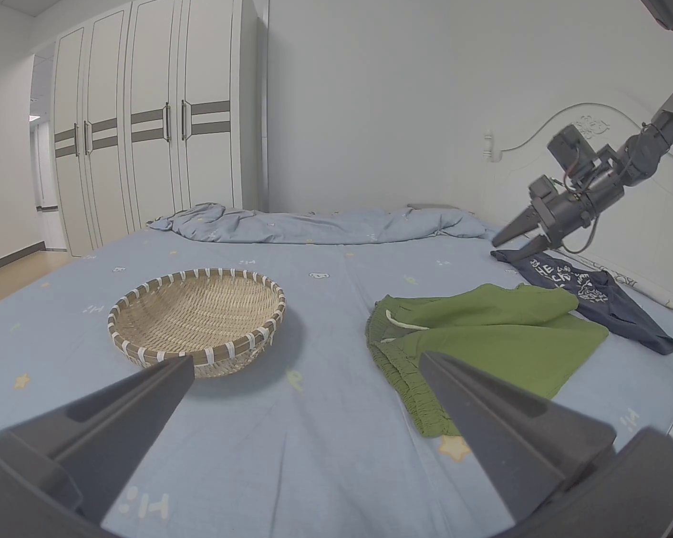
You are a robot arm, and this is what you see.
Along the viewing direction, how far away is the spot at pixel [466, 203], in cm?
174.7 centimeters
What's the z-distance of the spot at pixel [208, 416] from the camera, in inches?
9.9 inches
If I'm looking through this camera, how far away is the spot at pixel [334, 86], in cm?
154.4 centimeters
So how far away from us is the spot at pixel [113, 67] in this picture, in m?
0.839 meters
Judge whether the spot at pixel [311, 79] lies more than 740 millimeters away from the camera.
yes
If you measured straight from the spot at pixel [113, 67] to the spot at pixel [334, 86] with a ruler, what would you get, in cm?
156.5 centimeters
